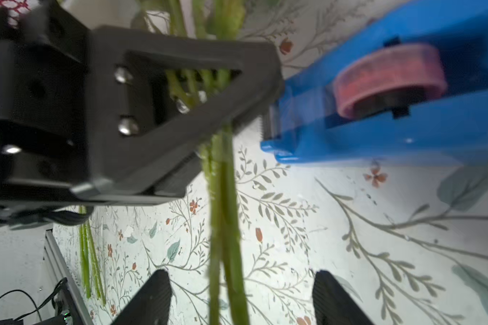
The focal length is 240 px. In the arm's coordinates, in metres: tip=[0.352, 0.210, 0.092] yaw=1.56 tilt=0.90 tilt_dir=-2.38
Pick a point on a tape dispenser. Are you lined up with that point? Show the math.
Tape dispenser: at (442, 123)
Where the gripper would land if it went straight down: (325, 247)
Gap right in the image ~ 0.064 m
Gap up in the image ~ 0.056 m
Image right, in the arm's axes = (cos(yaw), sin(yaw)) = (cos(1.56), sin(1.56)) = (0.011, 1.000)
Image up, in the arm's axes = (-sin(yaw), cos(yaw)) = (-1.000, 0.011)
Move = gap right * image right + gap up * image up = 0.064 * (0.011, 1.000) + 0.056 * (-1.000, 0.011) = (-0.055, 0.065) m
Goal = tip + move = (0.352, 0.210) + (-0.055, 0.065) = (0.297, 0.275) m
Distance to move = sqrt((-0.055)**2 + 0.065**2) = 0.085 m
Lined up (within 0.02 m)? 0.085 >= 0.02, so no
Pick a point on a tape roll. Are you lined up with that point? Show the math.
Tape roll: at (389, 77)
Where the gripper would land if it went straight down: (325, 247)
Gap right in the image ~ 0.051 m
Gap up in the image ~ 0.072 m
Image right, in the arm's axes = (cos(yaw), sin(yaw)) = (cos(1.56), sin(1.56)) = (0.011, 1.000)
Image up, in the arm's axes = (-sin(yaw), cos(yaw)) = (-1.000, 0.011)
Move = gap right * image right + gap up * image up = 0.051 * (0.011, 1.000) + 0.072 * (-1.000, 0.011) = (-0.071, 0.052) m
Goal = tip + move = (0.352, 0.210) + (-0.071, 0.052) = (0.281, 0.262) m
Distance to move = sqrt((-0.071)**2 + 0.052**2) = 0.088 m
Lined up (within 0.02 m)? 0.088 >= 0.02, so no
